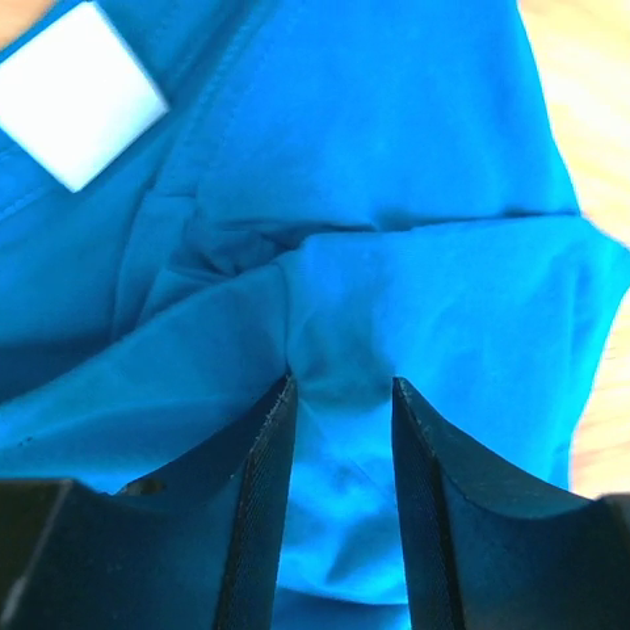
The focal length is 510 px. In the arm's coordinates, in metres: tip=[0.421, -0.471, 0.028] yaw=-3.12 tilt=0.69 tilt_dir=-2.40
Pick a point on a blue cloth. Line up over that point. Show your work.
Blue cloth: at (347, 210)
Spot straight below the gripper: (329, 378)
Gap right in the image ~ 0.008 m
Gap up in the image ~ 0.049 m
Image right, in the arm's axes = (cos(yaw), sin(yaw)) = (cos(-3.12), sin(-3.12)) = (-1.000, -0.022)
Image up, in the arm's axes = (-sin(yaw), cos(yaw)) = (0.022, -1.000)
Move = gap right * image right + gap up * image up = 0.008 * (-1.000, -0.022) + 0.049 * (0.022, -1.000) = (-0.007, -0.049) m
Goal = tip + move = (0.421, -0.471) + (-0.007, -0.049) = (0.414, -0.520) m
Distance to move = sqrt((-0.007)**2 + (-0.049)**2) = 0.049 m
Lined up before the move (within 0.02 m)? 0.049 >= 0.02, so no
